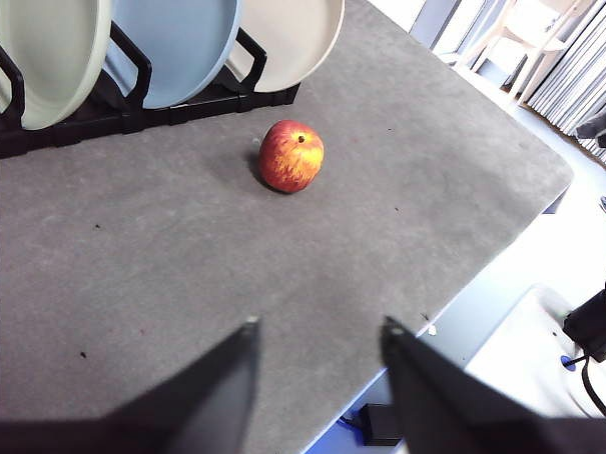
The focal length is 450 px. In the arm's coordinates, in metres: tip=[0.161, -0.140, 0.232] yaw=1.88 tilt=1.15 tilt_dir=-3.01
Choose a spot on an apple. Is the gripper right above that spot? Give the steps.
Apple: pixel (289, 154)
Going straight down, the gripper lands: below the picture
Error right in the picture ~ 0.029 m
Error up in the picture ~ 0.325 m
Picture right, in the arm's axes = (cos(yaw), sin(yaw)) = (cos(1.88), sin(1.88)) = (-0.304, 0.953)
Picture up, in the arm's axes = (-sin(yaw), cos(yaw)) = (-0.953, -0.304)
Move = error right * picture right + error up * picture up = 0.029 * (-0.304, 0.953) + 0.325 * (-0.953, -0.304) = (-0.319, -0.071) m
New position = tip + move = (0.161, -0.140) + (-0.319, -0.071) = (-0.158, -0.211) m
Length of the move = sqrt((-0.319)**2 + (-0.071)**2) = 0.327 m
Lined up (within 0.02 m)? 0.327 >= 0.02, so no
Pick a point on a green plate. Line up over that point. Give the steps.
Green plate: pixel (45, 56)
Going straight down, the gripper lands: below the picture
Error right in the picture ~ -0.210 m
Error up in the picture ~ 0.340 m
Picture right, in the arm's axes = (cos(yaw), sin(yaw)) = (cos(1.88), sin(1.88)) = (-0.304, 0.953)
Picture up, in the arm's axes = (-sin(yaw), cos(yaw)) = (-0.953, -0.304)
Move = error right * picture right + error up * picture up = -0.210 * (-0.304, 0.953) + 0.340 * (-0.953, -0.304) = (-0.260, -0.303) m
New position = tip + move = (0.161, -0.140) + (-0.260, -0.303) = (-0.099, -0.443) m
Length of the move = sqrt((-0.260)**2 + (-0.303)**2) = 0.399 m
Lined up before moving (within 0.02 m)? 0.399 >= 0.02, so no
